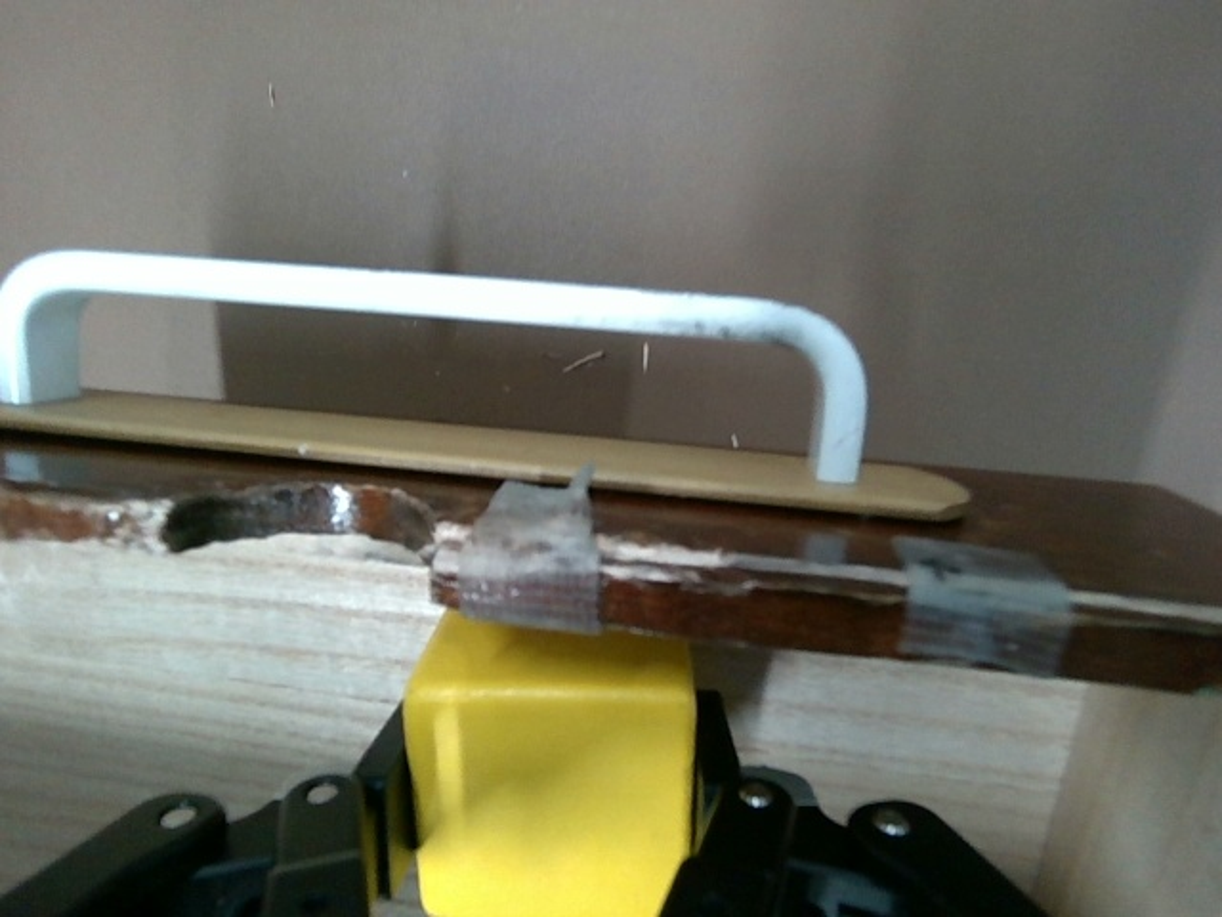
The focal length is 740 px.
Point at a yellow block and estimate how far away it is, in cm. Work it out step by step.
Pixel: (550, 774)
Edges: (409, 765), (695, 765)
Apparent size = 695 - 409 = 286 px
Real size ≈ 5.0 cm
Depth = focal length × real size / apparent size = 740 × 5.0 / 286 = 12.9 cm
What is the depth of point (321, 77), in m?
0.27
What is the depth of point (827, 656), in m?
0.17
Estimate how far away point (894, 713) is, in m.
0.18
